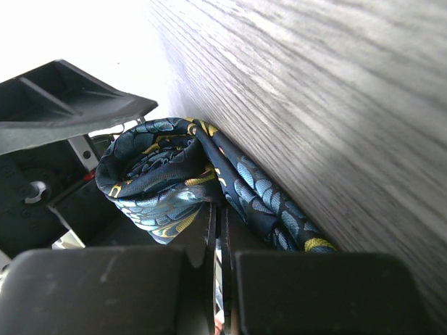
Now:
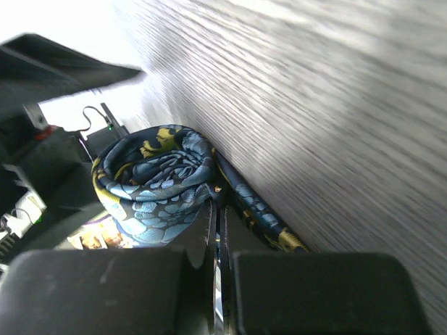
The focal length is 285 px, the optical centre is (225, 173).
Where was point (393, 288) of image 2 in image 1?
on the gripper
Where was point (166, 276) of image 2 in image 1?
on the gripper
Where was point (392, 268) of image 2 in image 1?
on the gripper
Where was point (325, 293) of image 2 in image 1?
on the gripper
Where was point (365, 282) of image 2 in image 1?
on the gripper
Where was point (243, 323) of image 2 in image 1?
on the gripper
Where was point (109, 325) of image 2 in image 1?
on the gripper
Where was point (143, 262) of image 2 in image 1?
on the gripper
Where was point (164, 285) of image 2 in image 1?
on the gripper
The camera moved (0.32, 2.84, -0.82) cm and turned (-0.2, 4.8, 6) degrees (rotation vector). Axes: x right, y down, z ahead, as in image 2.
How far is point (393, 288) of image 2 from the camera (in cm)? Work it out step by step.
Same point in image 1: it moves with the camera, so can't triangulate
Depth by eye ≈ 3.2 cm
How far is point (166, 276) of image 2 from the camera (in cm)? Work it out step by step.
Same point in image 1: it moves with the camera, so can't triangulate
Depth by eye ≈ 3.4 cm
